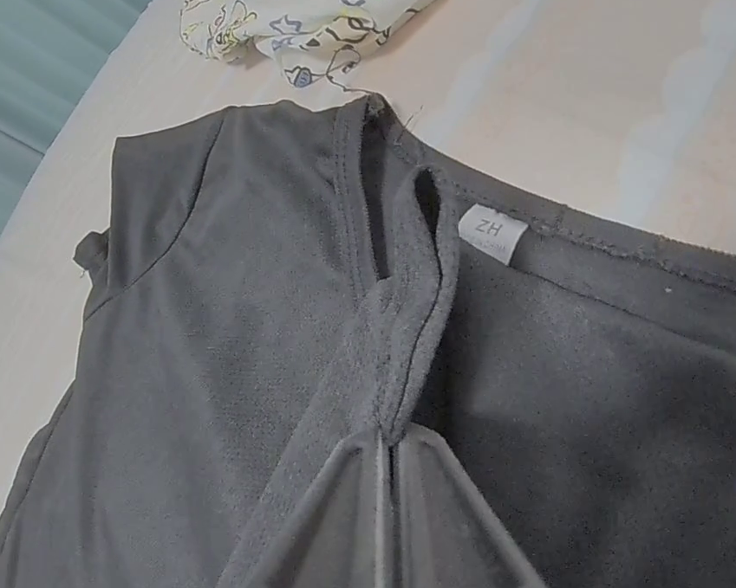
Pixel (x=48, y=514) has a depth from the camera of 24.6 centimetres.
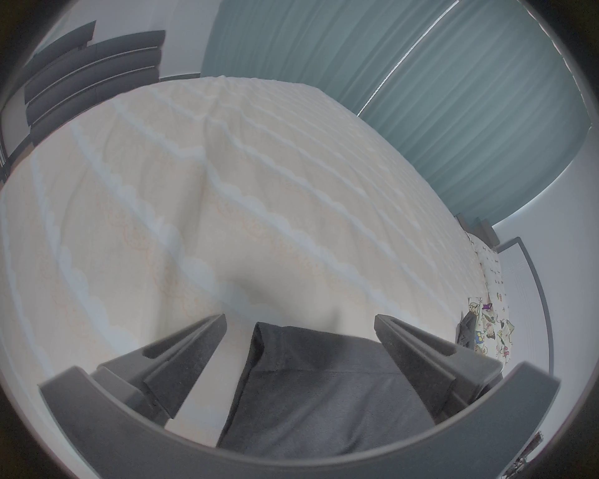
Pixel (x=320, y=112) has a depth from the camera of 42.9 centimetres.
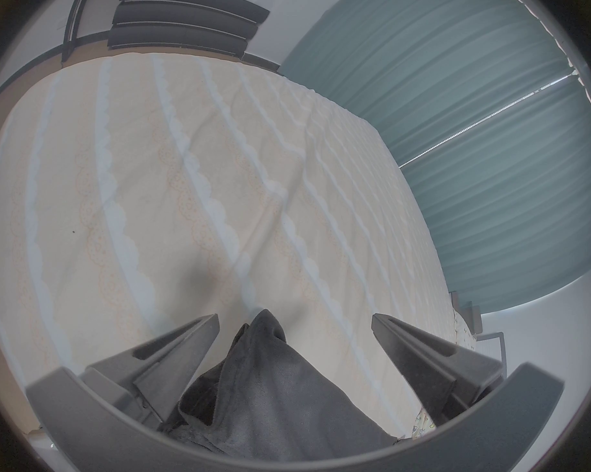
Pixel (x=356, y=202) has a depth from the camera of 30.9 centimetres.
